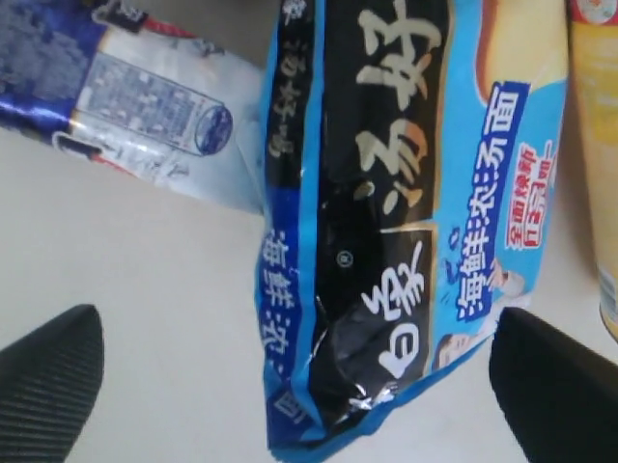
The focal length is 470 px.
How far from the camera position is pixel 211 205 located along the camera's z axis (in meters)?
0.203

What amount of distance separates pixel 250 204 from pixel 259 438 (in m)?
0.134

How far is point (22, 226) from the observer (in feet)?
0.615

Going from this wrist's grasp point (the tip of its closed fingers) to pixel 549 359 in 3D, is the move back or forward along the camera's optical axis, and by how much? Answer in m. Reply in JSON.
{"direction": "back", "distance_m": 0.024}

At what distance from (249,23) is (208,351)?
0.142m

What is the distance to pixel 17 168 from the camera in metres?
0.183

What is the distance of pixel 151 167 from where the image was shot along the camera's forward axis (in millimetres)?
150

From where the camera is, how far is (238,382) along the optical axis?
0.729 ft

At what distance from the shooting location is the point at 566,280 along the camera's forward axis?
0.256 meters

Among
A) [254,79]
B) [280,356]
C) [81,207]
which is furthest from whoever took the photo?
[81,207]

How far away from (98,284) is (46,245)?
25 millimetres

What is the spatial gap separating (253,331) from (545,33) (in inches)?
6.43

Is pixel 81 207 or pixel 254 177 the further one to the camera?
pixel 81 207

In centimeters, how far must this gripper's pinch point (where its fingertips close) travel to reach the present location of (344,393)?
2.1

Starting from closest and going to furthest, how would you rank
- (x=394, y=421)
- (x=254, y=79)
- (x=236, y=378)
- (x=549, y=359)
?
(x=549, y=359), (x=254, y=79), (x=236, y=378), (x=394, y=421)

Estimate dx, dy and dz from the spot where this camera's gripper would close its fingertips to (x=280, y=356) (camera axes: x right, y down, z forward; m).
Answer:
(-0.007, 0.007, 0.007)

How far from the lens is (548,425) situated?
0.097 m

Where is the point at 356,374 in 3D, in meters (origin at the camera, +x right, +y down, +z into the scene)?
(0.013, 0.044, 0.128)

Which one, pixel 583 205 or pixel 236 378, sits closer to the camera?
pixel 236 378

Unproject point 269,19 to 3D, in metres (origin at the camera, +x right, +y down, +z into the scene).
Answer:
(-0.015, -0.077, 0.193)

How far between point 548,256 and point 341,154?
18.3 centimetres

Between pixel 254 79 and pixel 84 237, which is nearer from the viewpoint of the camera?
pixel 254 79

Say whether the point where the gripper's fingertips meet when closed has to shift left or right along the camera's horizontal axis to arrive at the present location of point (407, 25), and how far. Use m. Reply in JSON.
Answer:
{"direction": "right", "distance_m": 0.025}

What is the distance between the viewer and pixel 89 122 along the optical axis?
0.142 metres

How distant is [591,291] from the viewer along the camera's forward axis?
26.2 cm

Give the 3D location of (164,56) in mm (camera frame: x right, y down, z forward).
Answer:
(-43, -47, 144)

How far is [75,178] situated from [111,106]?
0.195 ft
